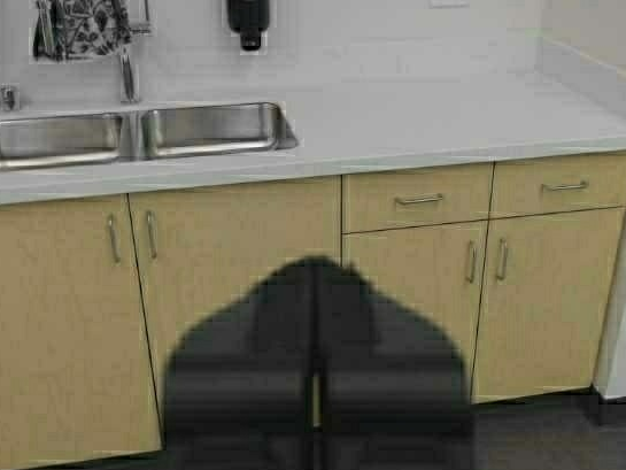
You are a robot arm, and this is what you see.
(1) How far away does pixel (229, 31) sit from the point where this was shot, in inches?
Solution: around 74.9 in
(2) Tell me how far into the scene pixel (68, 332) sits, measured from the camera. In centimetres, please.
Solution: around 161.8 cm
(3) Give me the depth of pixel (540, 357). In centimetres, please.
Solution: around 186.1 cm
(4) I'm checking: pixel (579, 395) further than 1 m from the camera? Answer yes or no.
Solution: yes
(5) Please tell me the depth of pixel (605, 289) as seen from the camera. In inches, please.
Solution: around 71.0 in
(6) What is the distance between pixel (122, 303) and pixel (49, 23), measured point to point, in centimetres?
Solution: around 61.6 cm
